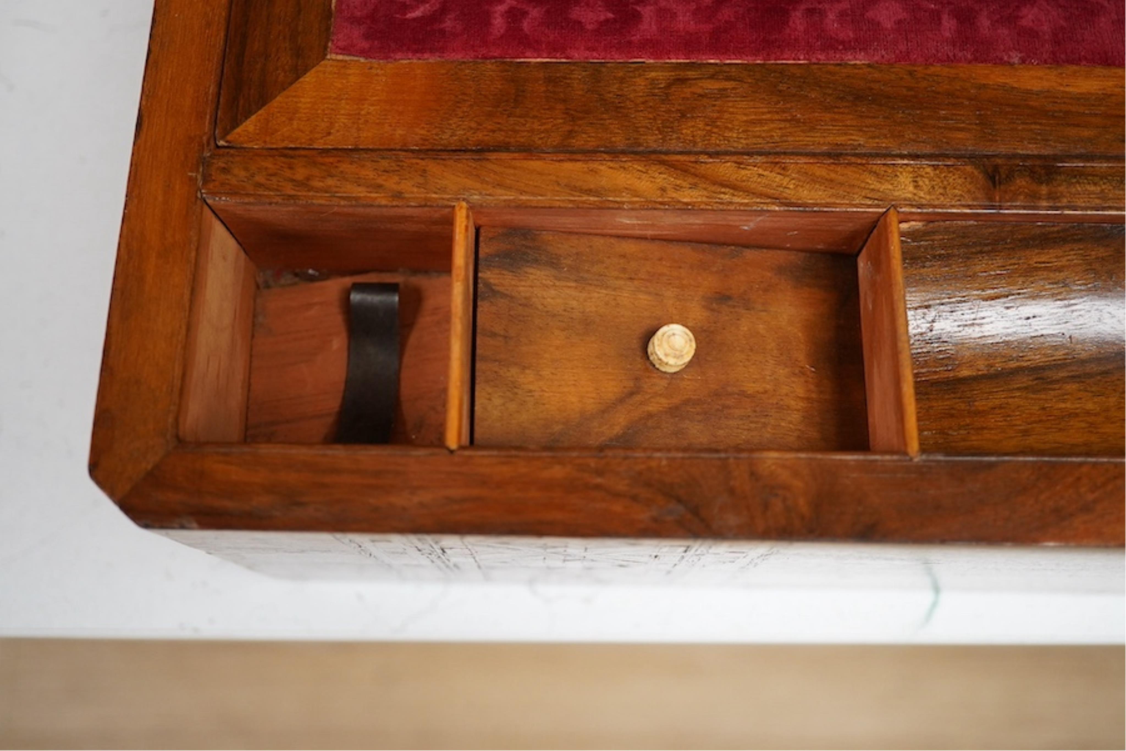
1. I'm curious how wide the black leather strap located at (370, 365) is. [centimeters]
1.1 cm.
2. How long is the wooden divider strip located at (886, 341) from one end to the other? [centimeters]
4.8 cm.
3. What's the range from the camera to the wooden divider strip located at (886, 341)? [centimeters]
25.0 cm.
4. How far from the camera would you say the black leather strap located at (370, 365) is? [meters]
0.278 m.
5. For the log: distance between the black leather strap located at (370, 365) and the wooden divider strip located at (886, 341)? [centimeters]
11.4 cm.
